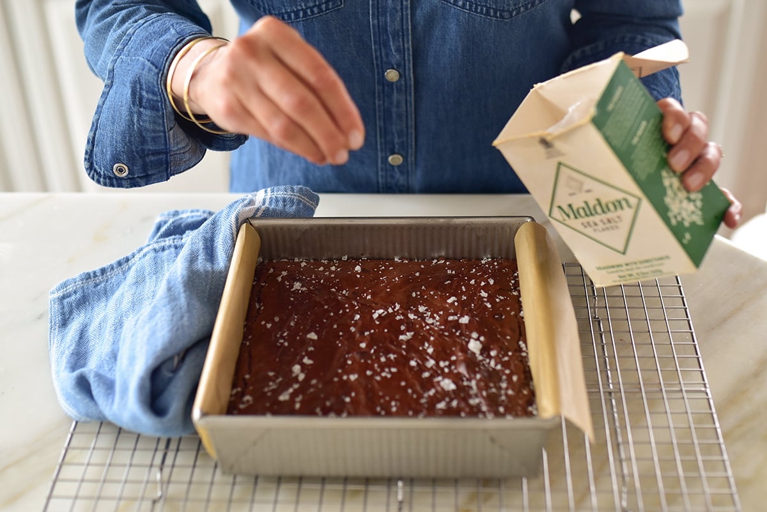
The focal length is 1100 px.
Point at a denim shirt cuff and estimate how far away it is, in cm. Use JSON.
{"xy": [146, 112], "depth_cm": 85.2}
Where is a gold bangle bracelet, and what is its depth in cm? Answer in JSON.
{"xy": [187, 91], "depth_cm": 79.9}
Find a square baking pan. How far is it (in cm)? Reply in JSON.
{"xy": [398, 435], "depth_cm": 67.9}
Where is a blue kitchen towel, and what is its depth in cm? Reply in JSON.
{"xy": [152, 318], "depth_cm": 75.9}
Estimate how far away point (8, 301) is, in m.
0.878
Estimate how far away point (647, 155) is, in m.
0.710
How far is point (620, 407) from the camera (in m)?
0.754
